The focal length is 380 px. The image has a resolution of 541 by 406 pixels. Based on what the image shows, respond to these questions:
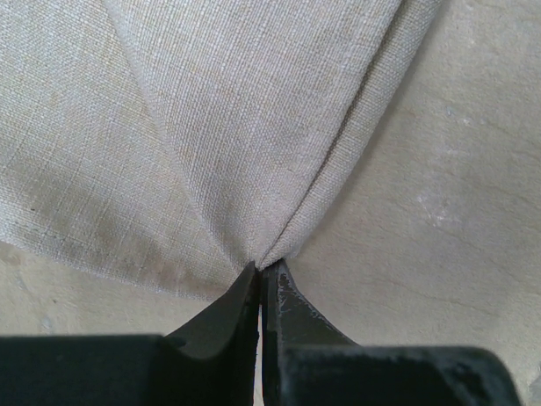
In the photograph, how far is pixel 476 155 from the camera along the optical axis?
0.426 ft

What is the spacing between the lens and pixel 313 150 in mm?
133

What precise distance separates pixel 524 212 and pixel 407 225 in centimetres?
4.3

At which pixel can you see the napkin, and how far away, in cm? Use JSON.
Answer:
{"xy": [219, 123], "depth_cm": 13.5}

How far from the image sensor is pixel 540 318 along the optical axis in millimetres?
149

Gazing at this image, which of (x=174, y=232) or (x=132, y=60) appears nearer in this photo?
(x=132, y=60)

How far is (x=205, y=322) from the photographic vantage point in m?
0.090

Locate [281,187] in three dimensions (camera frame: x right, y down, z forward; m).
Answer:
(0.004, -0.006, 0.139)

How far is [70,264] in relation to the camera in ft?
0.528

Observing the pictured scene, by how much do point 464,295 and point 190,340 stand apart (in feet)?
0.392

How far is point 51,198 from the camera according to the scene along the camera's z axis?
0.154 metres

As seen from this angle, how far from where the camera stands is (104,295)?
0.165 m

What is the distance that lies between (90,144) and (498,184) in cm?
15.3

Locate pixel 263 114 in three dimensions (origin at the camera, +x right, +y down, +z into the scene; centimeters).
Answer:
(-0.2, -3.1, 13.2)

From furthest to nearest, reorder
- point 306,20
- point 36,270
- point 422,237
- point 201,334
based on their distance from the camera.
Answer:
1. point 36,270
2. point 422,237
3. point 306,20
4. point 201,334

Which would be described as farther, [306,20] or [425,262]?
[425,262]

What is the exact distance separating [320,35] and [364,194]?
5.7 cm

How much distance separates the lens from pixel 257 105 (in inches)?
5.16
